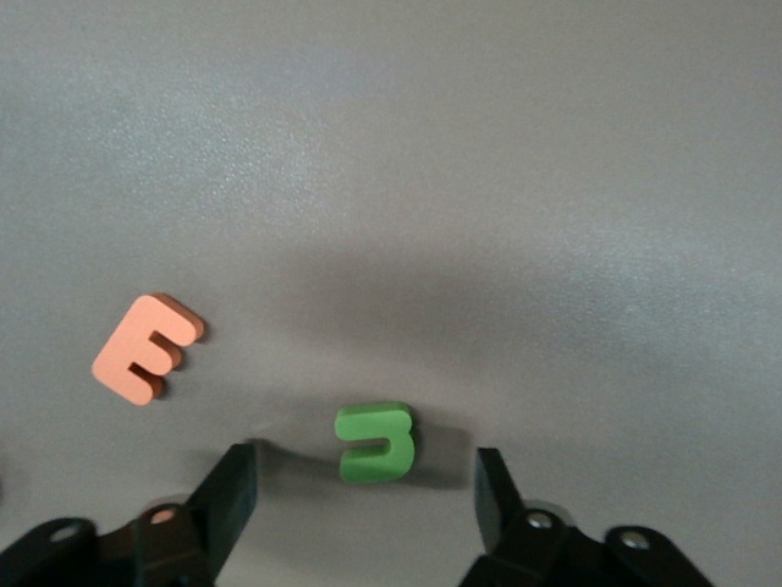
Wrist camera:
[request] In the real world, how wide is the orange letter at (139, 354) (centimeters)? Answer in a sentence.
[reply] Width-wise, the orange letter at (139, 354) comes in at 2.0 centimeters.
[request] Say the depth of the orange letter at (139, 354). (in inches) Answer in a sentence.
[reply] The range from the camera to the orange letter at (139, 354) is 5.6 inches.
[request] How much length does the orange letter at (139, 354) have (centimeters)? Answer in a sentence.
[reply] The estimated length of the orange letter at (139, 354) is 3.3 centimeters.
